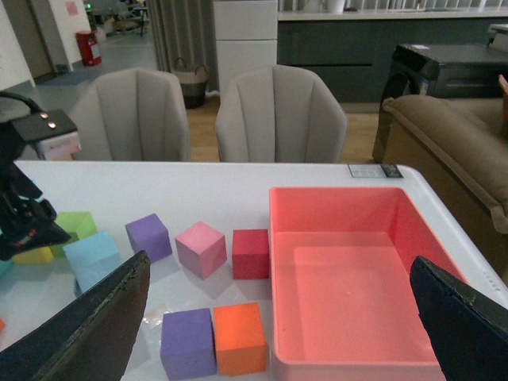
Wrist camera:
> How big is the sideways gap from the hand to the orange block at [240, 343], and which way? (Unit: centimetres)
2.4 centimetres to the left.
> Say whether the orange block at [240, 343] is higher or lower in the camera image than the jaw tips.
Lower.
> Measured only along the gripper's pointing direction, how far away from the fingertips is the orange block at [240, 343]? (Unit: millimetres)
157 millimetres.
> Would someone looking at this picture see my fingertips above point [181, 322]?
Yes.
